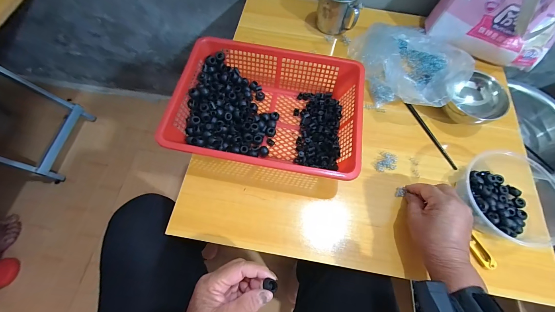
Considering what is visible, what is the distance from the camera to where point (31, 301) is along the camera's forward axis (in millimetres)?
702

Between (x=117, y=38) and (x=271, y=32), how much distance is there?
595 mm

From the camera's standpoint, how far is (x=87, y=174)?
90.4 cm

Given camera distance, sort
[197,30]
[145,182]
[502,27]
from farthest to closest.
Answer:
[145,182], [197,30], [502,27]

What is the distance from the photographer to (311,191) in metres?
0.404

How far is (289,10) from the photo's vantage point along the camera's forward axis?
1.923 ft

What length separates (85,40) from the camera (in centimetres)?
83.7

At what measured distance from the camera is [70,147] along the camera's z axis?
93.5cm

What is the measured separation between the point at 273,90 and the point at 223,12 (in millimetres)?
357

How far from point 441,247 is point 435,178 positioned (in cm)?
14.9

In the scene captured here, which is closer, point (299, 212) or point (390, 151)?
point (299, 212)

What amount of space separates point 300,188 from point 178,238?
21.3cm

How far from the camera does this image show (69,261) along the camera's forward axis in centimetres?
77.1

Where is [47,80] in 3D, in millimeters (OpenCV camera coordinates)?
(-960, -317, 1014)

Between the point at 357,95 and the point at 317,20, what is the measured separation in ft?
0.867

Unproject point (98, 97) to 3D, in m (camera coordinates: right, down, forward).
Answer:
(-0.752, -0.247, 1.021)

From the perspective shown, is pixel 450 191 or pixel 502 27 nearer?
pixel 450 191

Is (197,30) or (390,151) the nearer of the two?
(390,151)

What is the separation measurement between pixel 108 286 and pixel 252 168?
271 millimetres

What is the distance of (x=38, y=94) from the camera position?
3.206ft

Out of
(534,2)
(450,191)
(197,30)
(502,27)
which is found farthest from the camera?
(197,30)

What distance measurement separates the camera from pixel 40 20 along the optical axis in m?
0.811

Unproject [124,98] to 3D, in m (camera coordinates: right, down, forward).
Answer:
(-0.664, -0.250, 1.051)
